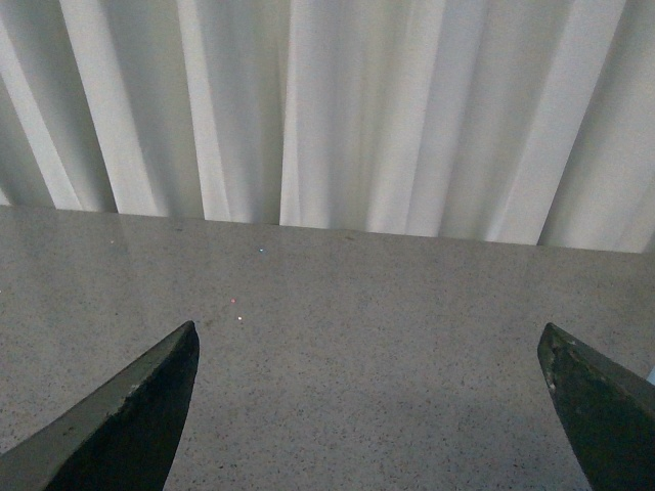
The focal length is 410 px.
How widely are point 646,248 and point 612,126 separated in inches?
9.07

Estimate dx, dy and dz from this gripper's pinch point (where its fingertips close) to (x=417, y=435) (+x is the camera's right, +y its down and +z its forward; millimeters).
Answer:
(72, 144, 264)

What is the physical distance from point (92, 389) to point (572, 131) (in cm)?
66.5

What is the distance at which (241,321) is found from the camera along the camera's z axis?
0.497 meters

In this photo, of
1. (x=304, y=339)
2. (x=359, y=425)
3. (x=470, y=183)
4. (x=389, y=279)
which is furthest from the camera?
(x=470, y=183)

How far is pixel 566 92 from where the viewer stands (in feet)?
1.725

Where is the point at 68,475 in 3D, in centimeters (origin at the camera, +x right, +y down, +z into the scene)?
(-3.7, 3.2, 5.7)

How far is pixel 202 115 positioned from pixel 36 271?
32.9cm

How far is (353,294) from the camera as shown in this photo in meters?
0.551

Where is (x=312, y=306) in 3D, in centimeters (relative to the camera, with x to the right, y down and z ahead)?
(-1.8, 7.0, 52.5)

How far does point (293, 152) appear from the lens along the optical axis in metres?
0.621

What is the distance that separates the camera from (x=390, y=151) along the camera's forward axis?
61.4 centimetres

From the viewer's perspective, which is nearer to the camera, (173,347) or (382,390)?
(173,347)

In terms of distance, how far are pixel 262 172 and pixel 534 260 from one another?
0.459 meters

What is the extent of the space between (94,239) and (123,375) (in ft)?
2.240

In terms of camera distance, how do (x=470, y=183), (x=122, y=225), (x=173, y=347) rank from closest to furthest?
1. (x=173, y=347)
2. (x=470, y=183)
3. (x=122, y=225)

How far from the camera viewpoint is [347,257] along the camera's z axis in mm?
635

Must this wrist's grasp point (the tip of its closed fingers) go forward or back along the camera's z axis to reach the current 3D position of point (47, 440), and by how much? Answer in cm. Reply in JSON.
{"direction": "back", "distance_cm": 3.9}

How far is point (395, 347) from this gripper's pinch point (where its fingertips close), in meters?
0.377

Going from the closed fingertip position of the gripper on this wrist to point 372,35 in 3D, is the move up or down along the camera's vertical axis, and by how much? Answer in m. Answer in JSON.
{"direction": "up", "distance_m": 0.309}

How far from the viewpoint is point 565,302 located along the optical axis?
0.540 meters

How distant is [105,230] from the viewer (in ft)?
2.281

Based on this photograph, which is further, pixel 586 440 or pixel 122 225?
pixel 122 225

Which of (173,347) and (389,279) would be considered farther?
(389,279)

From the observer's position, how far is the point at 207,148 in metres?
0.623

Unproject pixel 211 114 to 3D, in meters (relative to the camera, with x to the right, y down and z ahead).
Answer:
(-0.166, -0.197, 0.583)

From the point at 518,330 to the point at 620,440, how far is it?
0.454 metres
